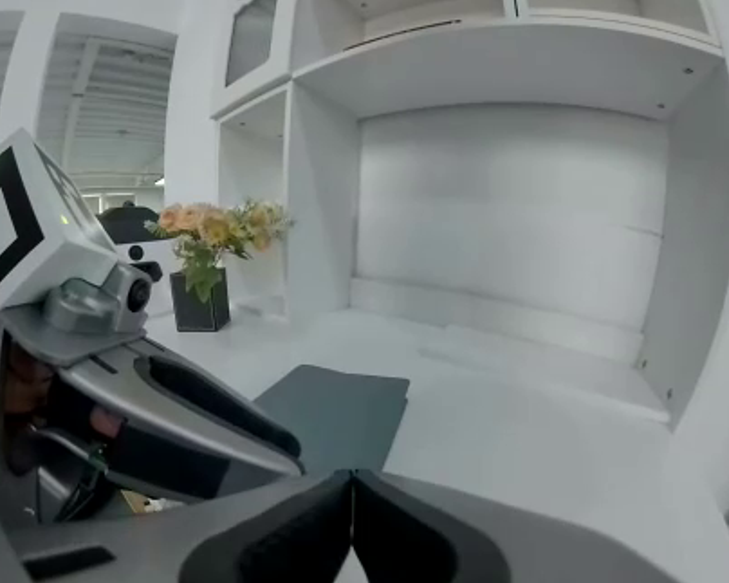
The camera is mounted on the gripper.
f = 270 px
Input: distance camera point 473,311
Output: about 587 mm
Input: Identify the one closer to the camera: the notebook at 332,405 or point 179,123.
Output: the notebook at 332,405
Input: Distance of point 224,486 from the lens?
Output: about 76 mm
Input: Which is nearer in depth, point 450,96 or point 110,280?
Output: point 110,280
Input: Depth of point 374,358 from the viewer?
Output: about 427 mm
